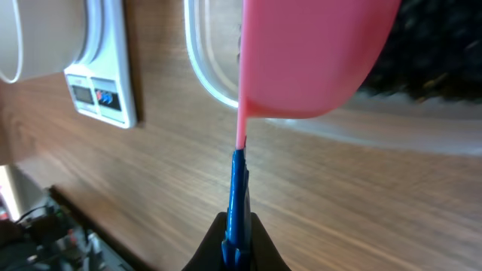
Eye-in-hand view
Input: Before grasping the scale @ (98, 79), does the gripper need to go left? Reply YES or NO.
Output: YES
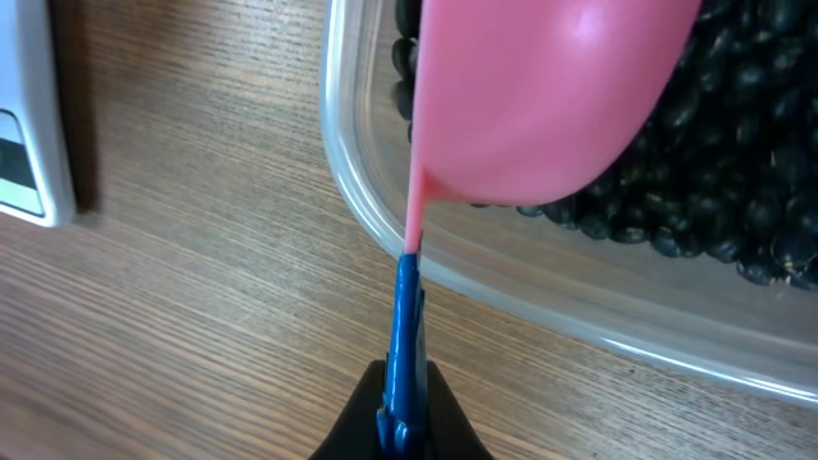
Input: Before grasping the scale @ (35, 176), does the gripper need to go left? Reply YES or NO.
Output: YES
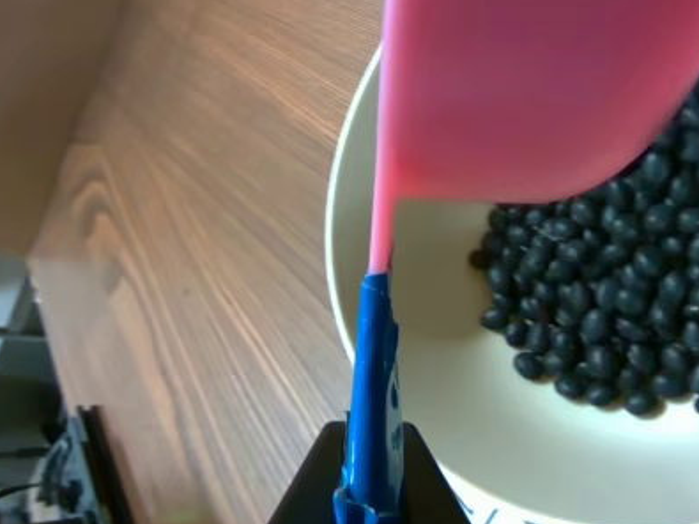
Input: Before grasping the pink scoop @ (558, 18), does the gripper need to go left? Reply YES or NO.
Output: NO
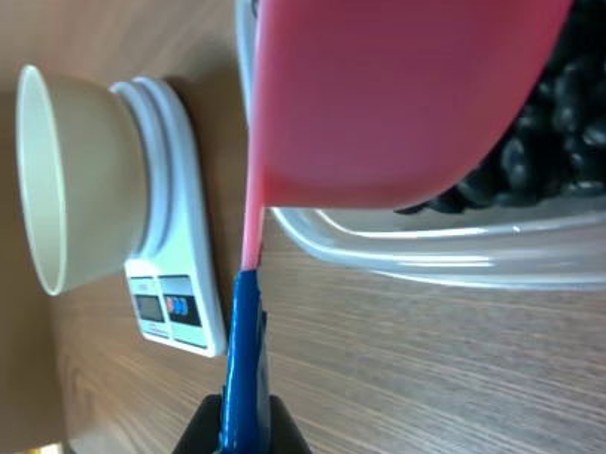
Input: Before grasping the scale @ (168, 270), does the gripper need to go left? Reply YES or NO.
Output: YES
